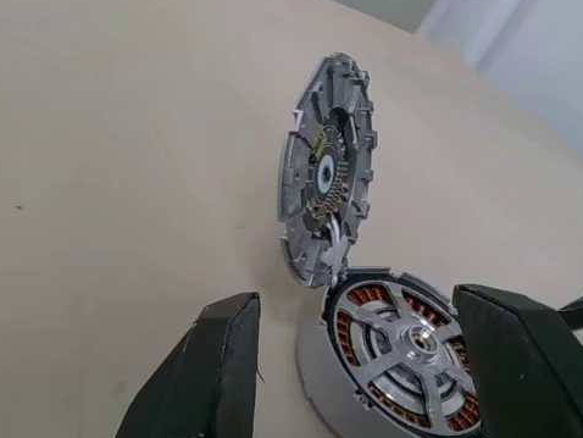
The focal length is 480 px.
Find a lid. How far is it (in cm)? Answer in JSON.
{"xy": [326, 173], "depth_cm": 18.1}
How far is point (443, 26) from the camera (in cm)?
103.5
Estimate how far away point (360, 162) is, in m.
0.204
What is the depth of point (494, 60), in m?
0.988
